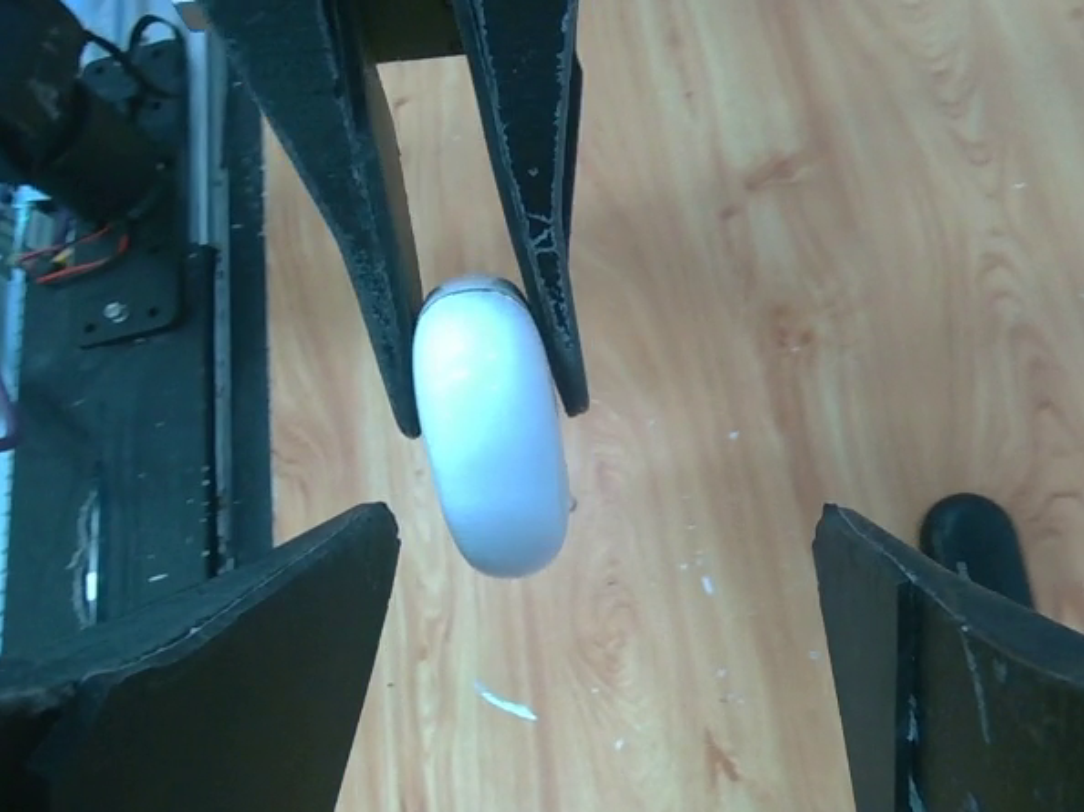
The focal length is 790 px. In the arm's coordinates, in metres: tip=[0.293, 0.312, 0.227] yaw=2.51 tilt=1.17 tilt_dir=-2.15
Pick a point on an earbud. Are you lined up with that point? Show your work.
Earbud: pixel (488, 400)
Going straight down, the gripper lands at: (595, 528)
Gap right in the picture ≈ -0.011 m
Gap up in the picture ≈ 0.015 m
Picture right, in the arm's axes = (cos(yaw), sin(yaw)) = (cos(2.51), sin(2.51)) = (-0.807, 0.590)
Picture up, in the arm's axes = (-sin(yaw), cos(yaw)) = (-0.590, -0.807)
Move = gap right * picture right + gap up * picture up = -0.011 * (-0.807, 0.590) + 0.015 * (-0.590, -0.807) = (0.000, -0.019) m
Target = tip + move = (0.293, 0.312) + (0.000, -0.019) = (0.293, 0.293) m
Distance to move = sqrt(0.000^2 + (-0.019)^2) = 0.019 m
Lined up (within 0.02 m)? 0.019 < 0.02, so yes
